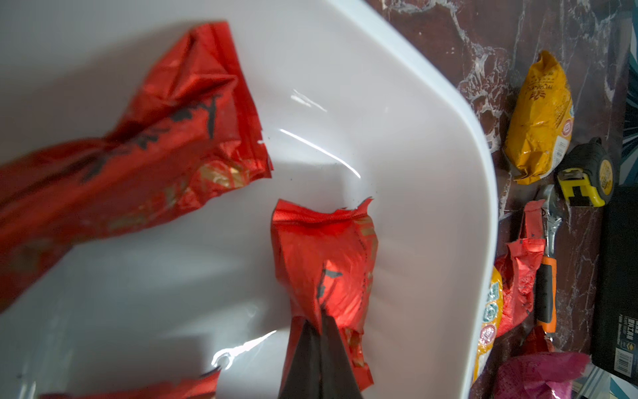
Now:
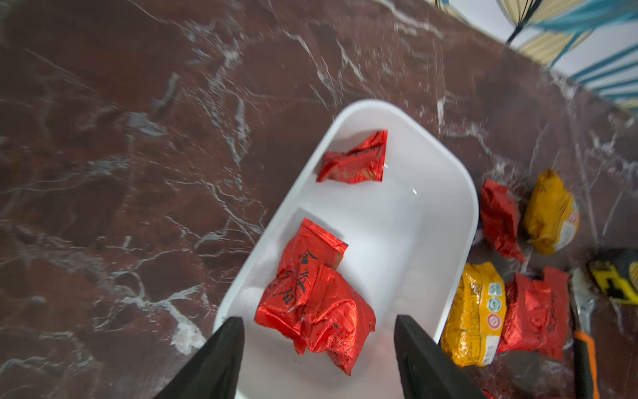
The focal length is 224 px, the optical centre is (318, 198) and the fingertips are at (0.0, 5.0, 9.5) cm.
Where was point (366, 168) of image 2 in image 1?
[211, 162]
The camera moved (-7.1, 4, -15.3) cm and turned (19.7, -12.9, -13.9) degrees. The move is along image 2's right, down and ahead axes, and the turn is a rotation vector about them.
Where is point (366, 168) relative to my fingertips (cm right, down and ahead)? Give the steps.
Match in image 1: (211, 162)
Lens distortion: small
Corrected for the turn = (211, 162) rotated by (-19.7, 12.9, 13.9) degrees = (270, 222)
Shift in x = 270 − 366 = -96 px
Pixels from centre = 270 − 318 = -48 px
Depth = (focal length × move right − pixels from centre × move ahead) ÷ shift = (224 × (-7.1) − (-48) × (-15.3)) ÷ (-96) = (-1590.4 − 734.4) ÷ (-96) = -2324.8 ÷ (-96) = 24.2 cm
Right of the camera = (x − centre x) × depth ÷ focal length = (366 − 318) × 24.2 ÷ 224 = 5.2 cm
Down from the camera = (y − centre y) × depth ÷ focal length = (168 − 198) × 24.2 ÷ 224 = -3.2 cm
Offset = (right, down, depth) − fingertips = (5.2, -3.2, 24.2) − (0.0, 5.0, 9.5) = (5.2, -8.2, 14.7) cm
Between the fingers? no
